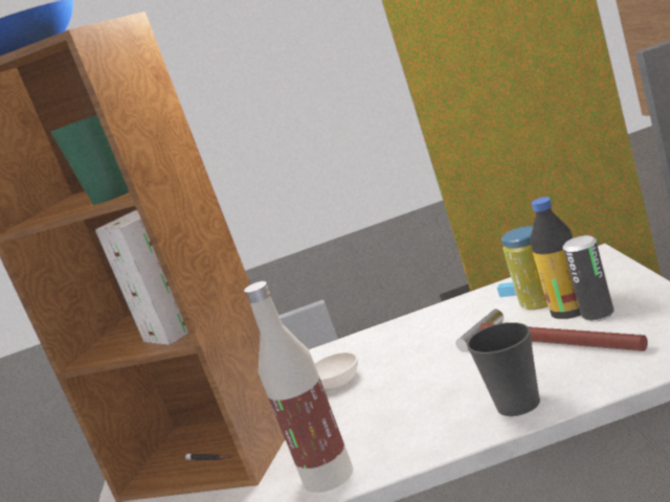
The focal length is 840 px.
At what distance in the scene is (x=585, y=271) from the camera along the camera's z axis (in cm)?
133.0

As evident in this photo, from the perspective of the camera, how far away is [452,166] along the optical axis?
285.8 centimetres

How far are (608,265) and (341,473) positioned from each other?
27.60 inches

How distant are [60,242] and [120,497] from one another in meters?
0.413

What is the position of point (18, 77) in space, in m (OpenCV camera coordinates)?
(-0.494, -0.270, 1.307)

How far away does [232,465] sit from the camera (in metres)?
1.288

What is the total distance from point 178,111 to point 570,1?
75.77 inches

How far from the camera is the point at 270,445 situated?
1.286 m

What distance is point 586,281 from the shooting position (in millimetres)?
1336

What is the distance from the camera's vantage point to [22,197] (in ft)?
4.135

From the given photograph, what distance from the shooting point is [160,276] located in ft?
3.939

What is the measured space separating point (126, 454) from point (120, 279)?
31.7cm

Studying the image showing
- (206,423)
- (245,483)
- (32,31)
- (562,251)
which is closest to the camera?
(32,31)

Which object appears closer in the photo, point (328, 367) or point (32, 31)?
point (32, 31)

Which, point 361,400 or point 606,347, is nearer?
point 606,347

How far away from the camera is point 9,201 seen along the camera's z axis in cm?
123.4

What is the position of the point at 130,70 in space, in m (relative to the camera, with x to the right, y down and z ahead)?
(-0.280, -0.247, 1.147)
